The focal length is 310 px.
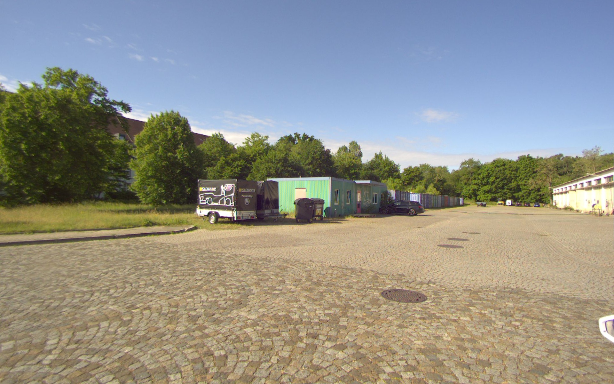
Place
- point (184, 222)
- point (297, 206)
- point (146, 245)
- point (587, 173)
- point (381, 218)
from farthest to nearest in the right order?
point (587, 173), point (381, 218), point (297, 206), point (184, 222), point (146, 245)

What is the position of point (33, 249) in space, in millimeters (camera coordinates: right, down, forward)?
(-7928, 1525, 9059)

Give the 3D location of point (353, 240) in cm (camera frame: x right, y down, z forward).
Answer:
(154, 156, 1098)

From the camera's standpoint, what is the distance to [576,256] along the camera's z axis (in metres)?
9.07

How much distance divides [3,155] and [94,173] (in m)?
6.27

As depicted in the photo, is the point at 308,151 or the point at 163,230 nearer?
the point at 163,230

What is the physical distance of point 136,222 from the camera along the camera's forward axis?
14355 millimetres

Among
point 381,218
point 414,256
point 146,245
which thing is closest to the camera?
point 414,256

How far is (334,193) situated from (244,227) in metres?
12.1

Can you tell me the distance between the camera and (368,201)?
32.4 metres

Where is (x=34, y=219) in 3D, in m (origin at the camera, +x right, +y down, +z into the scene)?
(-11.05, 0.98, 12.65)

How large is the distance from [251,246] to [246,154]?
68.3 m

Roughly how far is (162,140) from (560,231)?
133 ft

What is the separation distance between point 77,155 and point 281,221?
21.0m

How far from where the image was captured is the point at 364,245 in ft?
32.6

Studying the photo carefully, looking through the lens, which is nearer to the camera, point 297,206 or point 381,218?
point 297,206

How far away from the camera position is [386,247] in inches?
374

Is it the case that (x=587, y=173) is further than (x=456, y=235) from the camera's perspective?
Yes

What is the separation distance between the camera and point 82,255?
25.6 ft

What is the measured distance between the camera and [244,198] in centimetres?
1685

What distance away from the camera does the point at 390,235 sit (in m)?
13.3

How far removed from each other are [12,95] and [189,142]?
19309 millimetres

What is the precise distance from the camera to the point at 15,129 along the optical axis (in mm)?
23593
